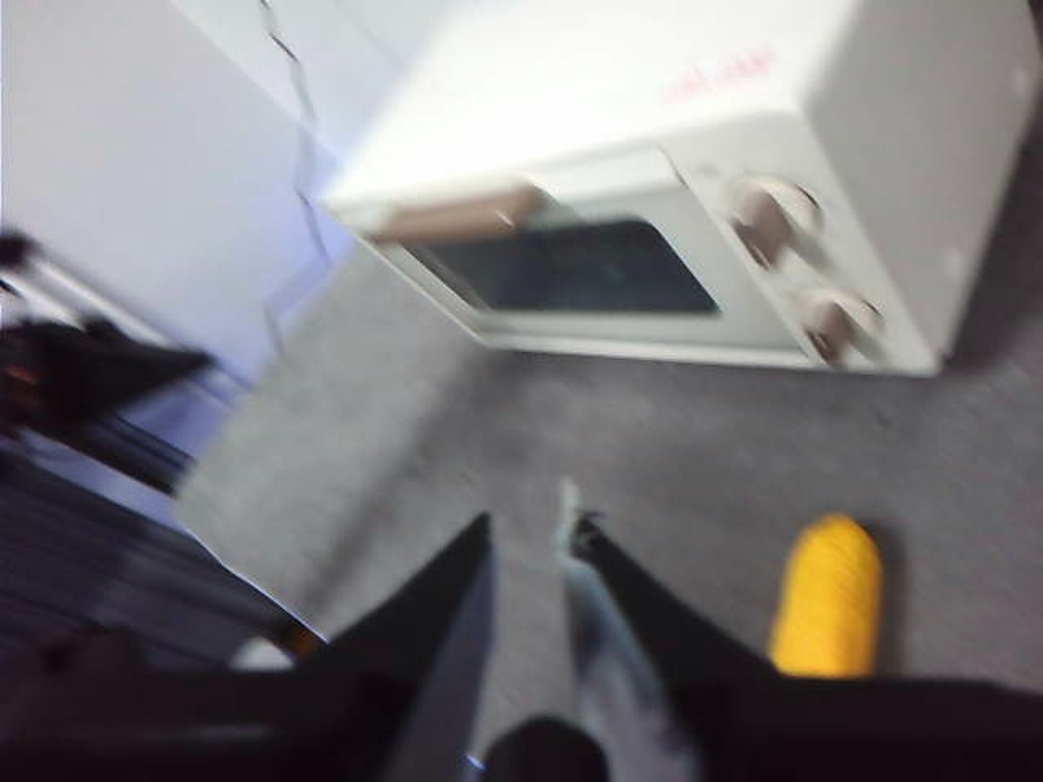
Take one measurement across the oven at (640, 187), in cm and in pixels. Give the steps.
Physical size: about 40.2 cm
Edge pixels: (328, 187), (1004, 187)
Apparent size = 1004 - 328 = 676 px
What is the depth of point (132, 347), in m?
0.430
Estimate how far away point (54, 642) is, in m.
0.472
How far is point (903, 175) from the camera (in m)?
0.302
